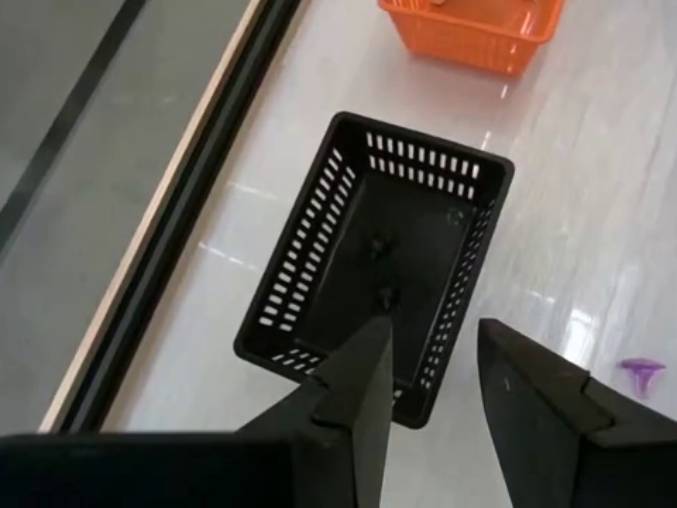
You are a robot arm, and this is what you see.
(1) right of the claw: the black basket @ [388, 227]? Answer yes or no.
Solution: No
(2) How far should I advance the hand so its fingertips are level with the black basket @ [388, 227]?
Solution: 20.1 centimeters
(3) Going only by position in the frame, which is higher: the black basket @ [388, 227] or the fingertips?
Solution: The black basket @ [388, 227]
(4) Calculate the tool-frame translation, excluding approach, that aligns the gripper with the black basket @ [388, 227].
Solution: Left by 1.5 centimeters / down by 3.0 centimeters
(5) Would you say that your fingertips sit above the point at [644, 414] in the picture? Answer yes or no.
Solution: Yes
